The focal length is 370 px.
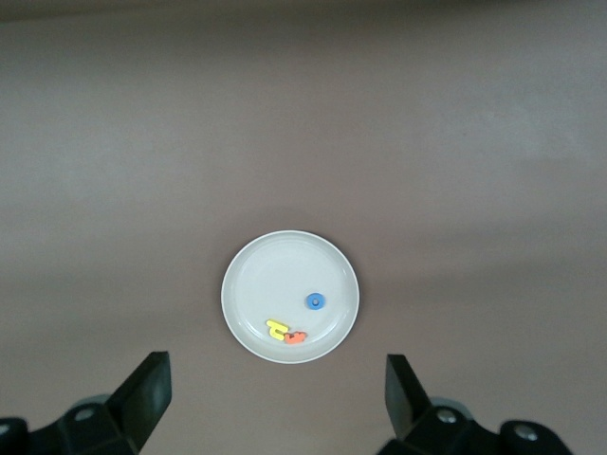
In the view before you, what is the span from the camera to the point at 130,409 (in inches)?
4.54

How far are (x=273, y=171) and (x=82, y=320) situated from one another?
14.51 inches

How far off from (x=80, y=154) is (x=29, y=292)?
0.736ft

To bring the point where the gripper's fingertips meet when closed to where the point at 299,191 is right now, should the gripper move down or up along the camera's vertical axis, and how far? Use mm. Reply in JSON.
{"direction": "up", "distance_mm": 113}

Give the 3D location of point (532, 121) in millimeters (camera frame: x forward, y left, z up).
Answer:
(520, -324, 153)

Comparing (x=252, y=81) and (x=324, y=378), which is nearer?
(x=252, y=81)

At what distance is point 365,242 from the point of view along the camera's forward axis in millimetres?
540

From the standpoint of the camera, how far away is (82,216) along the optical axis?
533 millimetres

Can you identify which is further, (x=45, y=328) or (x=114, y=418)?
(x=45, y=328)

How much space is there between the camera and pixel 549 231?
0.539 m

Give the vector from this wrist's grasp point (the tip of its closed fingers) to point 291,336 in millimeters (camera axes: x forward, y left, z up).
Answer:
(384, 10, -102)

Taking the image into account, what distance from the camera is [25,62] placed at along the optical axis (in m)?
0.505

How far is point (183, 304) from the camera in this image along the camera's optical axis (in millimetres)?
551

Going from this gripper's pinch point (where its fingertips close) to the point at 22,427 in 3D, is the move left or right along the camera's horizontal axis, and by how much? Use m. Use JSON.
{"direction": "left", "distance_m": 0.073}

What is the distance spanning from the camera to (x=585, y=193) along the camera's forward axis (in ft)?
1.747

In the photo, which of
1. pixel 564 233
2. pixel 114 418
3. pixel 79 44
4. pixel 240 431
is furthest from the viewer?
pixel 240 431

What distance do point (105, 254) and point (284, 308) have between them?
276mm

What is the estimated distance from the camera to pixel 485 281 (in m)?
0.547

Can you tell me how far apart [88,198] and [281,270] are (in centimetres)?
29.9

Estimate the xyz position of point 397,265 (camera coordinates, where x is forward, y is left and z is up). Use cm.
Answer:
(54.4, -13.6, -5.5)

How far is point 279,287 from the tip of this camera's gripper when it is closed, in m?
0.382

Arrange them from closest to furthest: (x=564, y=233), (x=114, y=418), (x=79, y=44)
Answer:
(x=114, y=418) < (x=79, y=44) < (x=564, y=233)

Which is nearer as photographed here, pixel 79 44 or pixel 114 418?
pixel 114 418

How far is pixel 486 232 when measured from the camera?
0.539 metres

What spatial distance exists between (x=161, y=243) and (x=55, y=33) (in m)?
0.321

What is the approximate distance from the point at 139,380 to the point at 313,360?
0.468m

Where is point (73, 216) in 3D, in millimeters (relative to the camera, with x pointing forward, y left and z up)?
(533, 340, 18)
